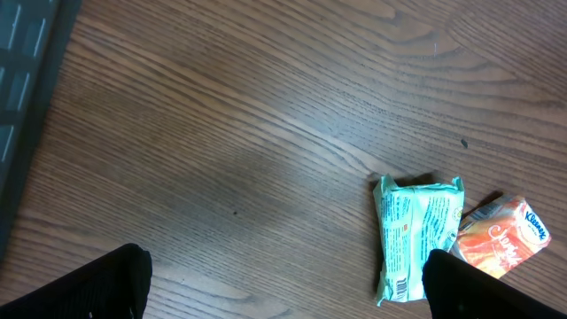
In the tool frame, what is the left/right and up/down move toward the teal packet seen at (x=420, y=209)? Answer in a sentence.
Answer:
The alignment correction needed for the teal packet seen at (x=420, y=209) in gripper coordinates is 4.5 inches right and 2.7 inches down.
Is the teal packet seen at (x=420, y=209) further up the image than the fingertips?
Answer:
Yes.
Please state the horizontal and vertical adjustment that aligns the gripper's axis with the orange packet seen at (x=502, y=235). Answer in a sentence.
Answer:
The in-plane displacement from the gripper axis to the orange packet seen at (x=502, y=235) amounts to 7.5 inches right and 3.8 inches down.
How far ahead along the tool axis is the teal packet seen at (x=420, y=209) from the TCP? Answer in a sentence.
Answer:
Depth-wise, along the approach, the teal packet seen at (x=420, y=209) lies in front of the fingers by 5.0 inches.
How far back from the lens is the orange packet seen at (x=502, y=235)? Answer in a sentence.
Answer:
The camera's distance to the orange packet seen at (x=502, y=235) comes out to 9.8 inches.
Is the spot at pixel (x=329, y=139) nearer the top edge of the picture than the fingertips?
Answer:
Yes.
